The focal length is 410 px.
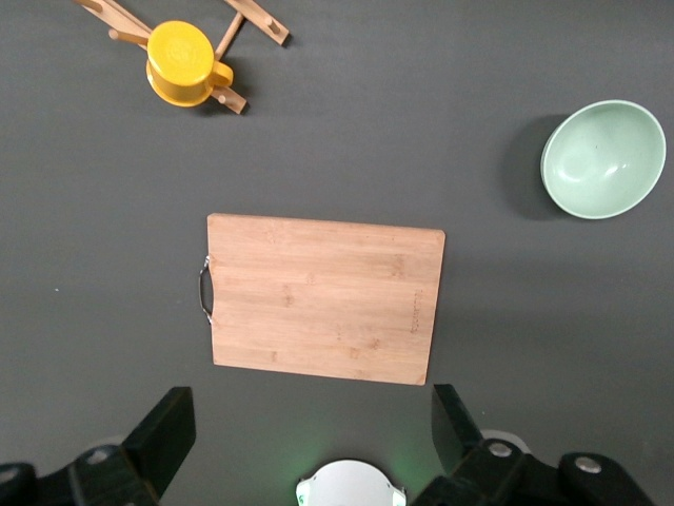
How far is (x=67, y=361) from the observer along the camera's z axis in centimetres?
67.1

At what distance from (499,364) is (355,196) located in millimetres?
330

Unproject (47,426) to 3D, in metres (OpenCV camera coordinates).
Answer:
(-0.515, 0.297, 0.713)

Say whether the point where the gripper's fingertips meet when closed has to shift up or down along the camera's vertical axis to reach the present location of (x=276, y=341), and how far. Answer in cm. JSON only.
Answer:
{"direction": "down", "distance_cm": 6.4}

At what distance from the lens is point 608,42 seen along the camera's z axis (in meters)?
0.48

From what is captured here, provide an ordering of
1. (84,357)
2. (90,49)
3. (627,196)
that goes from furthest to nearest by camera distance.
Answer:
(84,357), (90,49), (627,196)

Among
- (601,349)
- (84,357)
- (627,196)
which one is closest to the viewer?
(627,196)

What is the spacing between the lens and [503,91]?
50.6 centimetres

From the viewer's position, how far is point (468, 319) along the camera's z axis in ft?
1.95

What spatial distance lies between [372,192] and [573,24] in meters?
0.31

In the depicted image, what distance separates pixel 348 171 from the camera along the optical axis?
548 millimetres

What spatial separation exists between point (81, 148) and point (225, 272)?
0.871 feet

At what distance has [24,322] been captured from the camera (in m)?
0.66

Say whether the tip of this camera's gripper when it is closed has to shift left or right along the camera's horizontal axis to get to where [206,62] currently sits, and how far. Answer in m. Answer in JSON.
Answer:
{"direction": "left", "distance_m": 0.134}

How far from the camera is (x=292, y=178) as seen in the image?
0.56 m

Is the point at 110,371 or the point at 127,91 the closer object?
the point at 127,91

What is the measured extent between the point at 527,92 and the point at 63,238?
2.236 ft

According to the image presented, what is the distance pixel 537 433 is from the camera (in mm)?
637

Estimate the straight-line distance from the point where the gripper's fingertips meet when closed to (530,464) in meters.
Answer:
0.09

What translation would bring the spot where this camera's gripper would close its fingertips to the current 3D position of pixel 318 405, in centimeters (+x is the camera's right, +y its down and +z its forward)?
(-2.5, 17.5, 49.0)

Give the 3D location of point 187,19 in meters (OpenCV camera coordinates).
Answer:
(-0.193, -0.301, 0.513)

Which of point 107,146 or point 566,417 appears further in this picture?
point 566,417

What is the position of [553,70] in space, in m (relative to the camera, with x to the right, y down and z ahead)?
(0.261, -0.229, 0.495)

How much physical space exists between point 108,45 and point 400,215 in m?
0.45

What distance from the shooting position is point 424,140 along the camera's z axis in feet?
1.74

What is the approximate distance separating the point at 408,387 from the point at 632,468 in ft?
1.24

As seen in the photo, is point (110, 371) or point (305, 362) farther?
point (110, 371)
